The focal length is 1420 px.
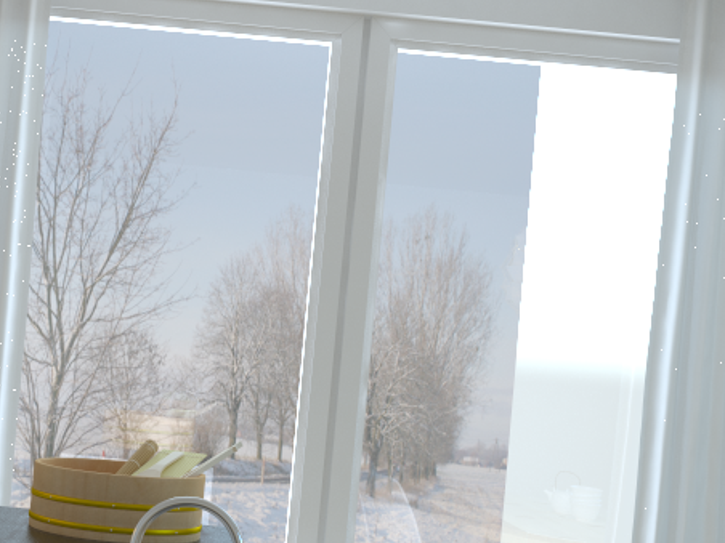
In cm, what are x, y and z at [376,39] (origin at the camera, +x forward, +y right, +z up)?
(454, 4, 73)

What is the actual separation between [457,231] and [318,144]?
0.52 metres

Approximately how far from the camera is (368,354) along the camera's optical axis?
14.7ft

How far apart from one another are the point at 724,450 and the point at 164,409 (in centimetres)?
170

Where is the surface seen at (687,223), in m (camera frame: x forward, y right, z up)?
(4.48, 0.98, 0.14)

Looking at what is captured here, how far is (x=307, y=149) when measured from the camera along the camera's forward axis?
14.8ft

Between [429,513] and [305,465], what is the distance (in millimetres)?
421

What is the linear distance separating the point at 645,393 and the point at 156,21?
6.27ft

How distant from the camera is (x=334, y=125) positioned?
4503mm

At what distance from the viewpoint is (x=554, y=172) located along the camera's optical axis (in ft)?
15.1

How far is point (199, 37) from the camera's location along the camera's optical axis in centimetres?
450

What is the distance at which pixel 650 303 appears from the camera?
463cm

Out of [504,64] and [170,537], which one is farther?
[504,64]

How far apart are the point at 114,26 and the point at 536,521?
206 centimetres

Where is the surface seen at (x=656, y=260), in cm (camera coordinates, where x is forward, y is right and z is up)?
(464, 92, 3)

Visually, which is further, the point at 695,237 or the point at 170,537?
the point at 695,237

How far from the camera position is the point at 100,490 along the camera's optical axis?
2.86 metres

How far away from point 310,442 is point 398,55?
126cm

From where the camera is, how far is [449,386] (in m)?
4.53

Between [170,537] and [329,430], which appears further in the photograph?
[329,430]

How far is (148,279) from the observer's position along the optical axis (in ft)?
14.5
